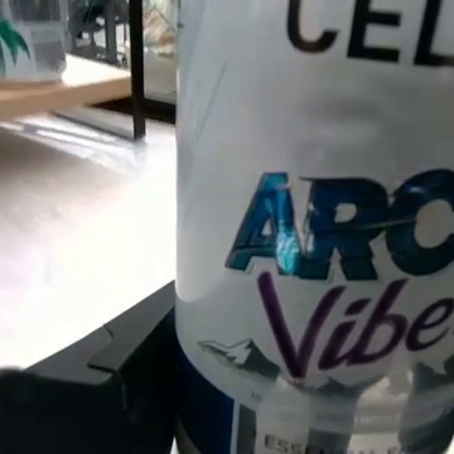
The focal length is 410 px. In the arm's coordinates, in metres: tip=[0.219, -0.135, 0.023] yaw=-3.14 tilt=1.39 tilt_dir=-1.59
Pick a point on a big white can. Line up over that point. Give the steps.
Big white can: at (358, 216)
Going straight down, the gripper lands at: (295, 398)
Offset right in the picture ≈ -0.004 m
Offset up in the picture ≈ -0.039 m (measured in the arm's xy plane; from this camera angle, the point appears above the landing spot)
Picture right, in the arm's axes = (cos(yaw), sin(yaw)) = (cos(-3.14), sin(-3.14)) = (-1.000, -0.002)
Picture up, in the arm's axes = (-sin(yaw), cos(yaw)) = (0.002, -1.000)
Move = offset right · picture right + offset up · picture up = -0.004 · (-1.000, -0.002) + (-0.039) · (0.002, -1.000) = (0.004, 0.039) m
Goal = tip + move = (0.219, -0.135) + (0.004, 0.039) = (0.223, -0.096) m
Distance to move = √(0.004² + 0.039²) = 0.039 m
Lined up before the move (within 0.02 m)? 0.039 ≥ 0.02, so no
